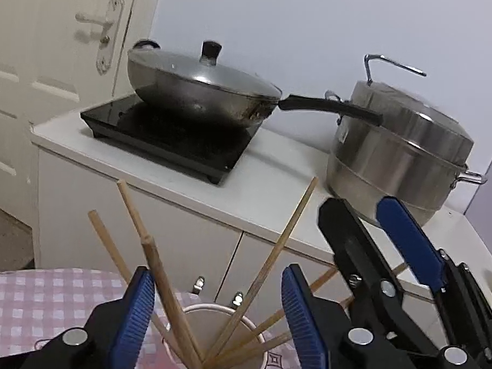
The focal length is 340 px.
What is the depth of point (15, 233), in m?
1.286
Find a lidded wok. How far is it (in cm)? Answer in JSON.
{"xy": [205, 83], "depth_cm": 51.1}
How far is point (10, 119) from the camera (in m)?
1.140
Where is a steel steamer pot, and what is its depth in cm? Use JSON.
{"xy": [400, 148], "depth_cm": 50.4}
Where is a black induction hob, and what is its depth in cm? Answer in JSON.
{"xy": [167, 137], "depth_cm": 54.8}
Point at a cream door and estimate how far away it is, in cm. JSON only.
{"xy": [43, 34], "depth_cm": 95.6}
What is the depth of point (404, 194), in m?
0.528
